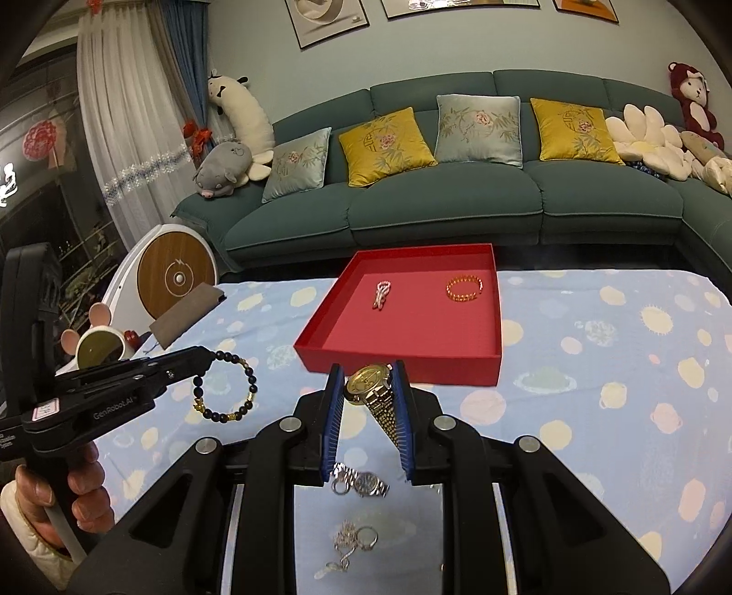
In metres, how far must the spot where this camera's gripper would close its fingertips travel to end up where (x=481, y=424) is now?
0.179

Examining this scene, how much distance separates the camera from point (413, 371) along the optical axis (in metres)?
0.290

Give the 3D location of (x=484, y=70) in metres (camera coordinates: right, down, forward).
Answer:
(0.658, -1.257, 1.082)

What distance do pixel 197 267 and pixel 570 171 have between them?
5.476 ft

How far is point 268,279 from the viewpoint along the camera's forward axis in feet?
5.126

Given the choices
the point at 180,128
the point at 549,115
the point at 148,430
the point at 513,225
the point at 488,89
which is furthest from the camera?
the point at 180,128

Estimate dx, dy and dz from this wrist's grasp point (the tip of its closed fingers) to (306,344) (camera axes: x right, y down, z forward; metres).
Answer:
(-0.079, 0.026, 0.227)

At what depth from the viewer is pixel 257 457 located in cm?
5.8

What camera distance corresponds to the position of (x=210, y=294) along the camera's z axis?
0.617 metres

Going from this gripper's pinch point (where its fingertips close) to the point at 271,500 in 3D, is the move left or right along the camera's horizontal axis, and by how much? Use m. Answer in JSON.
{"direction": "left", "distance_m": 0.021}

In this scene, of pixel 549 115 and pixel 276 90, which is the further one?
pixel 276 90

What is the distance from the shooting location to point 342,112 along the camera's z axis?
54.57 inches

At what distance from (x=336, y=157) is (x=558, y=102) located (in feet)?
4.004

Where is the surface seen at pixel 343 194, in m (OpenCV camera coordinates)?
(-0.097, -0.434, 1.143)

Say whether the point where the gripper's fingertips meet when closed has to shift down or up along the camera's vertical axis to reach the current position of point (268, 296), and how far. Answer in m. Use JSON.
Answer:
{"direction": "up", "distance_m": 0.037}

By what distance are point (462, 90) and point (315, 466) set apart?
163.5cm

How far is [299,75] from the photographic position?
139.4 centimetres

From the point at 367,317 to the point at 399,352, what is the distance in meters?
0.091

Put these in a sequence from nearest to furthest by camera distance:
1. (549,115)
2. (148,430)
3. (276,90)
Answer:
(148,430) → (549,115) → (276,90)

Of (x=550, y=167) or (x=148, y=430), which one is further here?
(x=550, y=167)

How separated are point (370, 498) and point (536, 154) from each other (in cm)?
139.5

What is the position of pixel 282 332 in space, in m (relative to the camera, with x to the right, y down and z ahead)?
(-0.137, 0.058, 0.447)

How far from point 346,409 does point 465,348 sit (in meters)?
0.159

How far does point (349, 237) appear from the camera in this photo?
1060 mm

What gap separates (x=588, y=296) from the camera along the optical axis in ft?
1.049

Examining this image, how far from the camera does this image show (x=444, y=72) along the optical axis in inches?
46.00

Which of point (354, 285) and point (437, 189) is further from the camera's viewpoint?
point (437, 189)
